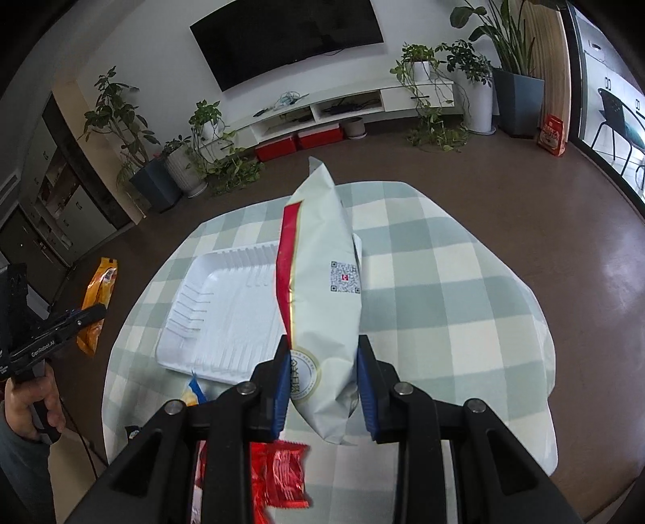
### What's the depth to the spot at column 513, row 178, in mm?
Roughly 1005 mm.

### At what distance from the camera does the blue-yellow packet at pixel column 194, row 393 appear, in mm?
Roughly 226 mm.

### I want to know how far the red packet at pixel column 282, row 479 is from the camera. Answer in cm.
Roughly 16.2 cm.

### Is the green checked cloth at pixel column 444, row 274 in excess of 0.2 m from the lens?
Yes.

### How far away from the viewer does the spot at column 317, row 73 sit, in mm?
Roughly 1466 mm.

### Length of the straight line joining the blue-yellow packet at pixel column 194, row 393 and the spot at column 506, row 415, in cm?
Roughly 31.8 cm.

